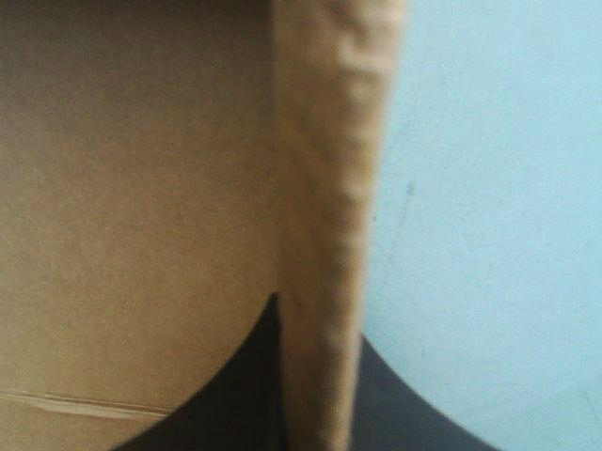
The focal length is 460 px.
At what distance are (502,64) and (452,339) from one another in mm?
231

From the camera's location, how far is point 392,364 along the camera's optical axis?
0.338 m

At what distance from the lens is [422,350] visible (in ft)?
1.113

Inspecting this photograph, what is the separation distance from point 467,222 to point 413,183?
0.167 ft

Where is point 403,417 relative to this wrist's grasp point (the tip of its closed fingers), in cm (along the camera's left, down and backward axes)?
(-1.4, -0.1, 5.5)

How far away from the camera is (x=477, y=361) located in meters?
0.334

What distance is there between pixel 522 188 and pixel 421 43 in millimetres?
150

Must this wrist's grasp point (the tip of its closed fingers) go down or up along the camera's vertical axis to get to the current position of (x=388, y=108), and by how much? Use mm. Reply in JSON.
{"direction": "up", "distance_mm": 113}

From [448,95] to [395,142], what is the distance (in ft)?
0.200

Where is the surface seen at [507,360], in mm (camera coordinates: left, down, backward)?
(-147, 111, -333)

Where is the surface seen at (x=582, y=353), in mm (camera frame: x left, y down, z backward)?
(-199, 106, -330)

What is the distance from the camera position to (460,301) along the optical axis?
0.347m

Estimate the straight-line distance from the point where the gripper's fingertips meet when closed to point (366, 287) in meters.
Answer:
0.240

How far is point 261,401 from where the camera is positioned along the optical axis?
2.83 inches

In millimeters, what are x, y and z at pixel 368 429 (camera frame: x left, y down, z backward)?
(-9, 31, -65)

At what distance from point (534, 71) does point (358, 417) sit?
0.399 metres

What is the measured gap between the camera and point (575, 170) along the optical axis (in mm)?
366

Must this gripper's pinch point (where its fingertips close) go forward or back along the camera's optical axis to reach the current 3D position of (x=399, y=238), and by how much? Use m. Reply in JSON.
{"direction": "forward", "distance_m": 0.241}

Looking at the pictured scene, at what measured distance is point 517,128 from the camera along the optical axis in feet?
1.243

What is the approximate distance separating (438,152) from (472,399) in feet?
0.611

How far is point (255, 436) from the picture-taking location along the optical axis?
0.203 feet

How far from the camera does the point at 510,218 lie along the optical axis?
36.0 centimetres
